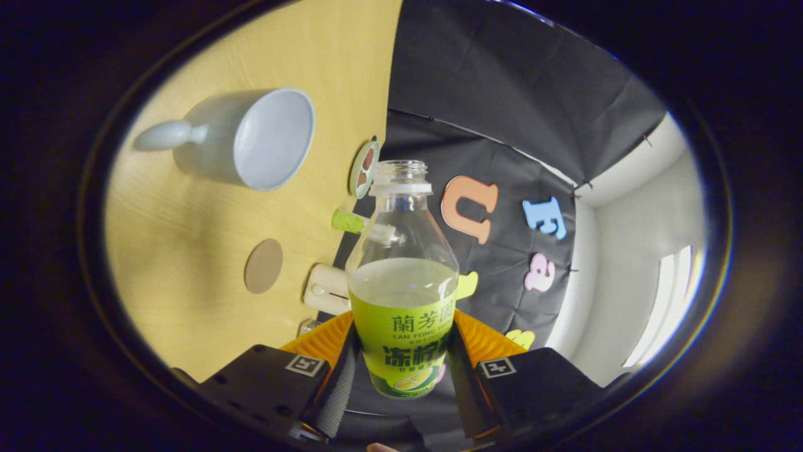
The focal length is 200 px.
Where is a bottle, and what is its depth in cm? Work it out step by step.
Position in the image: (403, 269)
Opposite edges: (348, 285), (458, 272)
Size in pixels = √((458 - 348)² + (285 - 272)²) = 111 px
Real size ≈ 5.7 cm
Depth = focal length × real size / size in pixels = 200 × 5.7 / 111 = 10.3 cm
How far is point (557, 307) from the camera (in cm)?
95.4
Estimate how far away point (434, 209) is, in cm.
87.6
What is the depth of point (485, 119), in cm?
83.8
